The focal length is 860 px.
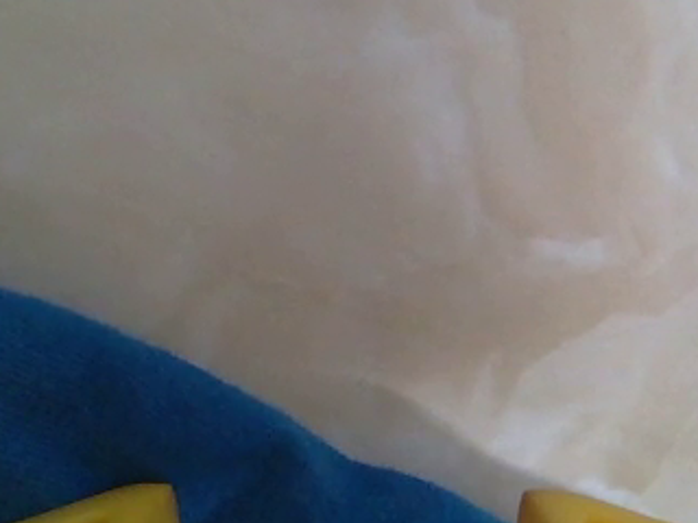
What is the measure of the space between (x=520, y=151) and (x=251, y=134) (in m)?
0.037

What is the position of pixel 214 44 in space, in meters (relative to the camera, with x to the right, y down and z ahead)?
(-0.015, -0.024, 0.092)

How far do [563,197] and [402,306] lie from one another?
2.8 cm

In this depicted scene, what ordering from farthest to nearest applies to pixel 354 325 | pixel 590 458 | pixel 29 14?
pixel 590 458
pixel 354 325
pixel 29 14

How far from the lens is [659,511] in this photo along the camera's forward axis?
0.138 meters

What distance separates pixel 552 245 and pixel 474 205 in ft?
0.048

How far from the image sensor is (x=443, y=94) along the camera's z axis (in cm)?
10.6

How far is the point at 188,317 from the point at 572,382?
0.058 meters

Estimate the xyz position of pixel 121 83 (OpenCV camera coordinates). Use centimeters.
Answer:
(-2.4, -1.9, 8.9)

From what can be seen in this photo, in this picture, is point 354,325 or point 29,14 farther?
point 354,325

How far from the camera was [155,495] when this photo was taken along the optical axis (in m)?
0.088

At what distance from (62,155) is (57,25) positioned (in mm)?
13

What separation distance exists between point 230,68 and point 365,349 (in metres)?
0.038

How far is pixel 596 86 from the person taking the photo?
11.7 centimetres

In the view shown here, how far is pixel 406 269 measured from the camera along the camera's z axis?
10.8 centimetres

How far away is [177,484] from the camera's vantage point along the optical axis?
0.095 metres

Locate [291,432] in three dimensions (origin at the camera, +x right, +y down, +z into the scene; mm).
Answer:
(-7, 20, 100)

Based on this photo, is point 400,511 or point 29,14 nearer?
point 29,14

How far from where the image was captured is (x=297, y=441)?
101mm

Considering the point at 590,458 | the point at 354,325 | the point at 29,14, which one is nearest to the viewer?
the point at 29,14

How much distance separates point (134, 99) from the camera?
0.294 feet

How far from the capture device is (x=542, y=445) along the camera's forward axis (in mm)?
124

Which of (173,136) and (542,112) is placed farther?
(542,112)
